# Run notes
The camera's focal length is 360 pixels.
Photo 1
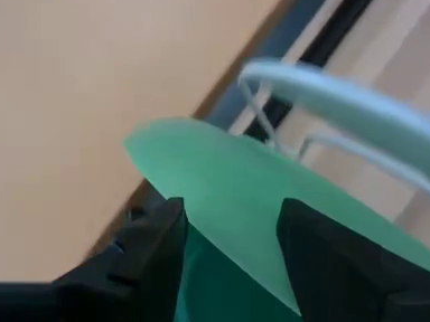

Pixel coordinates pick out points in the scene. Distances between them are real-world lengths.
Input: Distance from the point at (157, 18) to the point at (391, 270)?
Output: 48.8 centimeters
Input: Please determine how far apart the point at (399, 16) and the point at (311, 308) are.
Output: 37.7 centimeters
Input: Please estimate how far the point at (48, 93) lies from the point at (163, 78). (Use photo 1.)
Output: 19.1 centimeters
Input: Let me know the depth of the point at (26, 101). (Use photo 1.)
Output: 52.5 centimeters
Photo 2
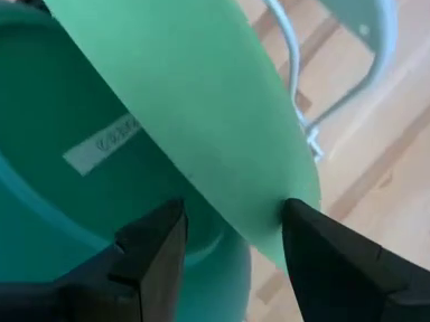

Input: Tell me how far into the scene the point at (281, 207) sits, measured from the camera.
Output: 10.9 centimeters
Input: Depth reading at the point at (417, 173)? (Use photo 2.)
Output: 33.4 centimeters
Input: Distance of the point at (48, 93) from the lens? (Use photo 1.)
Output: 51.5 centimeters
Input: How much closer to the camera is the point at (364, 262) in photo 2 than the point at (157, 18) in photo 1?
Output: 42.1 centimeters
